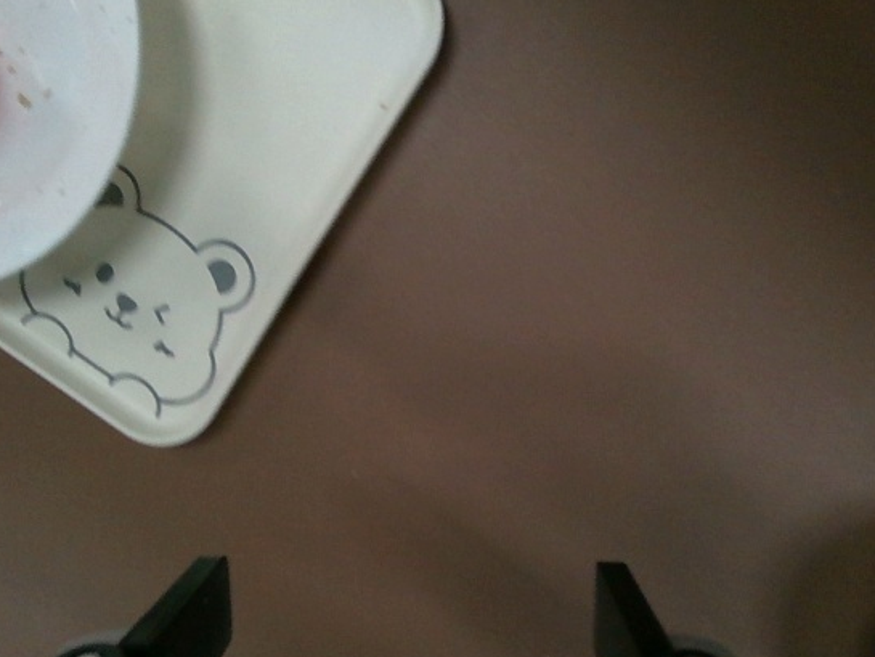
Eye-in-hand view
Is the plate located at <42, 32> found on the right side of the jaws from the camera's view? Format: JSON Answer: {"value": false}
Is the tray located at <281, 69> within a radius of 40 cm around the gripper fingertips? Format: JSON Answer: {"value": true}
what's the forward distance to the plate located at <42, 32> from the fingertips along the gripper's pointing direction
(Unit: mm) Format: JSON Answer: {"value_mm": 149}
